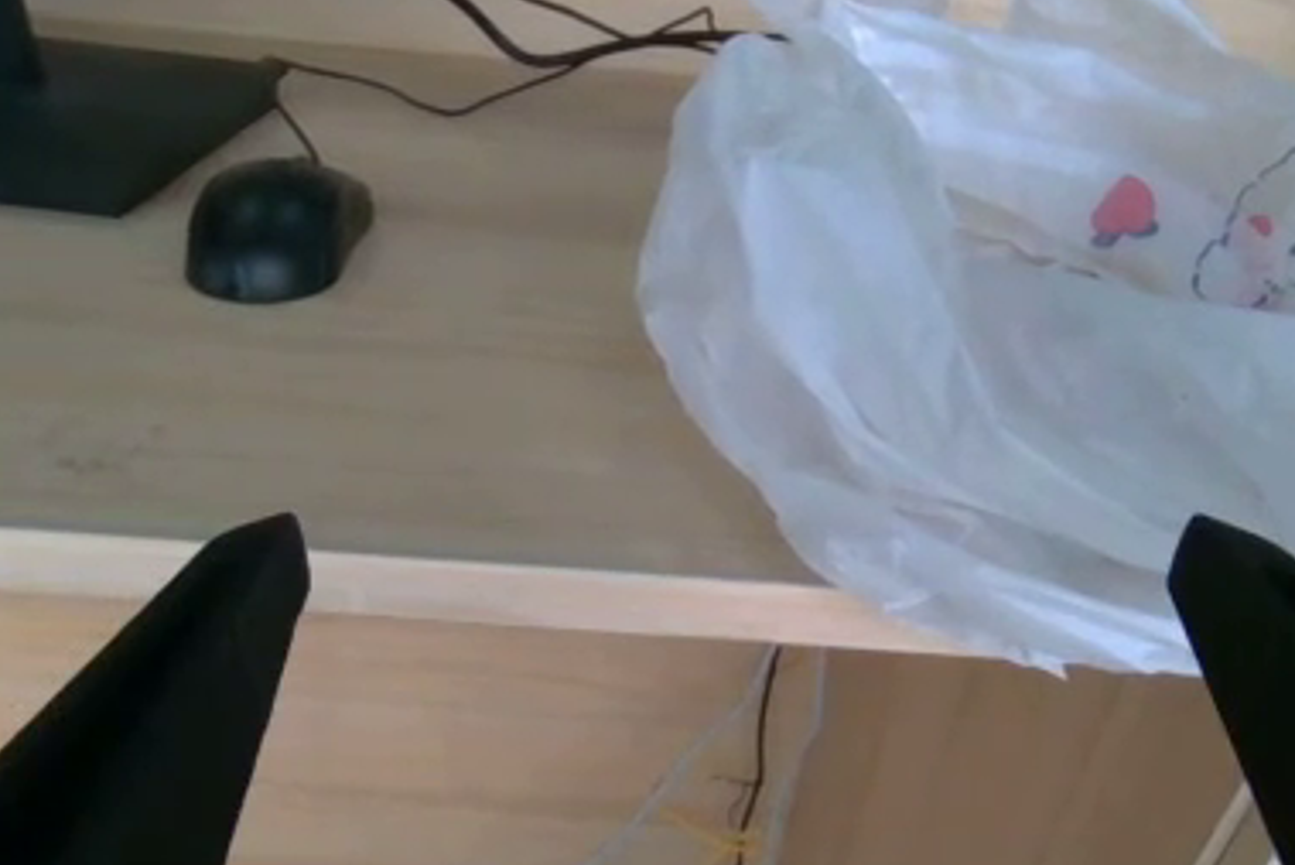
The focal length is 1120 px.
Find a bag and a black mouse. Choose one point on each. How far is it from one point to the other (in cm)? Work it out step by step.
Bag: at (1071, 299), depth: about 20.6 cm
Black mouse: at (281, 210), depth: about 36.3 cm
Difference across the image: about 21.3 cm
Depth difference = 36.3 - 20.6 = 15.7 cm
Distance = sqrt(difference across the image^2 + depth difference^2) = sqrt(21.3^2 + 15.7^2) = 26.5 cm
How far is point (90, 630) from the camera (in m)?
0.853
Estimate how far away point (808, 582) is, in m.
0.252
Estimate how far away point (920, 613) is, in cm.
24.0
